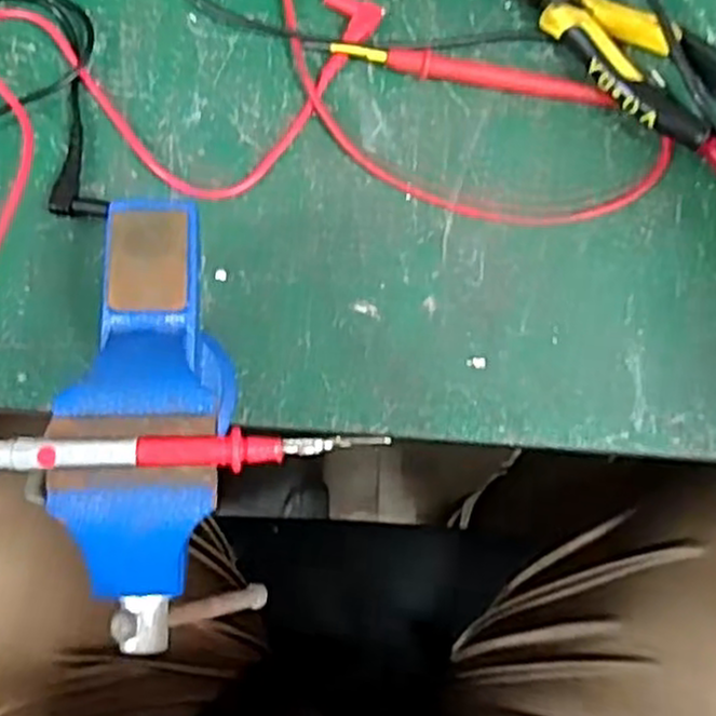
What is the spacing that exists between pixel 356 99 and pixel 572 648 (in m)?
0.393

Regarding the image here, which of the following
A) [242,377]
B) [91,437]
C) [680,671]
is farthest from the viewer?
[680,671]

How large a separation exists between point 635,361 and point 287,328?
15.6 centimetres

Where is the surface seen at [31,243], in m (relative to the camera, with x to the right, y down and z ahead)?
(-0.151, -0.053, 0.350)

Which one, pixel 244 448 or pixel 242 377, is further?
pixel 242 377

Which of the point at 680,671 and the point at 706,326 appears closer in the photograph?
the point at 706,326

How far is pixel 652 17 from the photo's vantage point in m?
0.390

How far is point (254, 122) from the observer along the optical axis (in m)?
0.375

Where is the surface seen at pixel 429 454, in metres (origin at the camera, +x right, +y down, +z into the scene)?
(0.089, 0.117, 1.113)

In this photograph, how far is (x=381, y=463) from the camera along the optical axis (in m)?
1.116

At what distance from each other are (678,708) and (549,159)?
0.355m

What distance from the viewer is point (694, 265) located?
388 mm

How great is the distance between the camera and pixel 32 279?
34.8cm

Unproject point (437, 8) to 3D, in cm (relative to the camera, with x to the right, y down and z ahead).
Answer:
(4.2, -18.4, 39.9)

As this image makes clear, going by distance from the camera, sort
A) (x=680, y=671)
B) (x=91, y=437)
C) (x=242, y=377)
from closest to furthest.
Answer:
(x=91, y=437), (x=242, y=377), (x=680, y=671)

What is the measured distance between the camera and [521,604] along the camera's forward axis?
624mm

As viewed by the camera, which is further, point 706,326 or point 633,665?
point 633,665

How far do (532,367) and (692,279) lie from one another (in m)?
0.089

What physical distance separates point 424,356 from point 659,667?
30.5cm

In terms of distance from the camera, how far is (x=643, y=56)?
0.405m

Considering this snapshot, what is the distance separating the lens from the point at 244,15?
385 millimetres

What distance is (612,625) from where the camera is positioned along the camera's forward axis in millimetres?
575

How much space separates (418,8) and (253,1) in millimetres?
87
